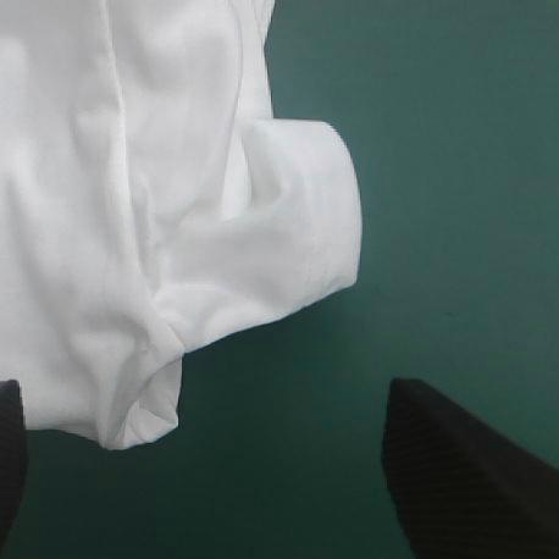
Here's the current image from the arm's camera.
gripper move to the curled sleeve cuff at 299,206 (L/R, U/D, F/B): Right: 1 inch; up: 1 inch; forward: 3 inches
